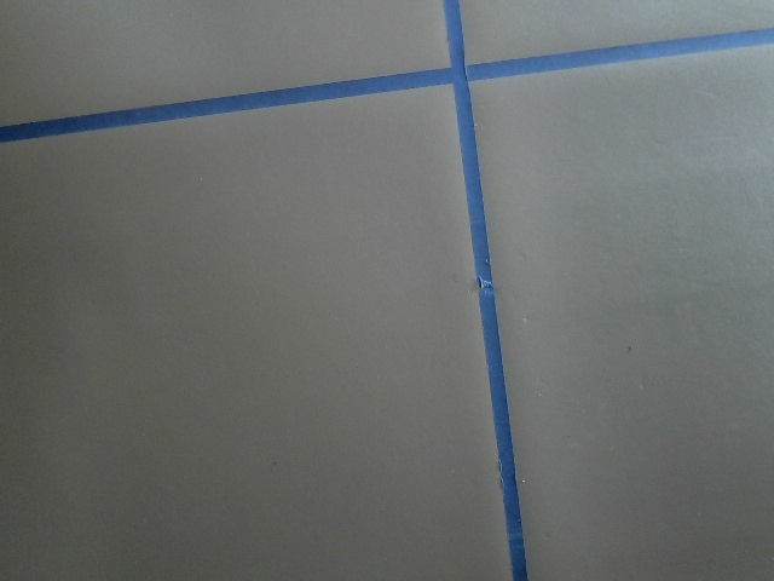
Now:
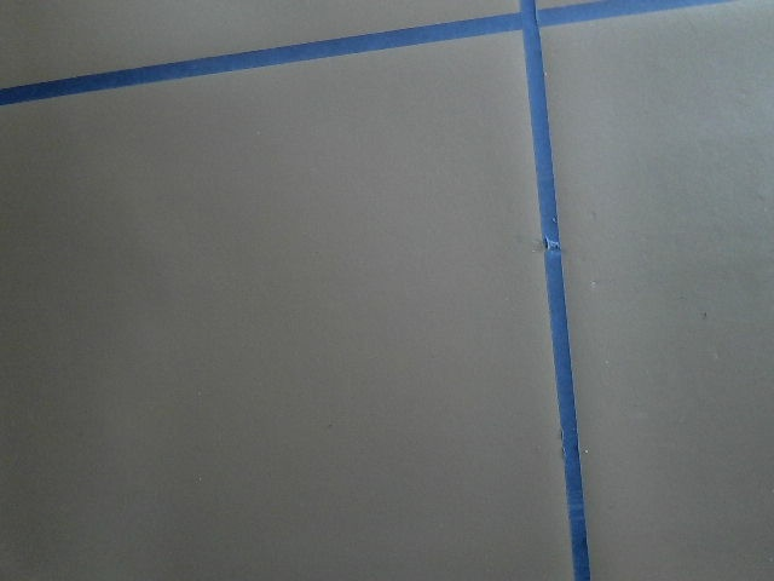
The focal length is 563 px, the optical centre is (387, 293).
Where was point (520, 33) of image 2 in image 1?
[451, 86]
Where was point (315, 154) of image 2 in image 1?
[257, 199]
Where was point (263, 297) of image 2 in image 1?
[207, 338]
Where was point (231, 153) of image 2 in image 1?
[175, 198]
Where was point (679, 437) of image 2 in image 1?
[609, 465]
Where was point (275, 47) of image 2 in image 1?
[217, 97]
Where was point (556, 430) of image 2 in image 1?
[495, 461]
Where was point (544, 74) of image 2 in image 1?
[474, 124]
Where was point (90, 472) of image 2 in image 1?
[31, 518]
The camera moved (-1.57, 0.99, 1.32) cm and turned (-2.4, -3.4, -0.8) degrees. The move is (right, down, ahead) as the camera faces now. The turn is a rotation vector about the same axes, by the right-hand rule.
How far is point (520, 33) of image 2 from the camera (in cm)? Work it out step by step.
Match in image 1: (451, 86)
Lens distortion: small
With the camera's turn undone = (451, 86) rotated by (2.4, 3.4, 0.8) degrees = (490, 58)
Shift in x = 490 − 520 = -30 px
Pixels from centre = 490 − 387 = 103 px
Depth = (focal length × move right − pixels from centre × move ahead) ÷ shift = (563 × (-1.57) − 103 × 1.32) ÷ (-30) = (-883.91 − 135.96) ÷ (-30) = -1019.87 ÷ (-30) = 34.0 cm
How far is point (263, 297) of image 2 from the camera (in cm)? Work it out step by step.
Match in image 1: (207, 338)
Lens distortion: small
With the camera's turn undone = (207, 338) rotated by (2.4, 3.4, 0.8) degrees = (243, 312)
Shift in x = 243 − 263 = -20 px
Pixels from centre = 243 − 387 = -144 px
Depth = (focal length × move right − pixels from centre × move ahead) ÷ shift = (563 × (-1.57) − (-144) × 1.32) ÷ (-20) = (-883.91 − (-190.08)) ÷ (-20) = -693.83 ÷ (-20) = 34.7 cm
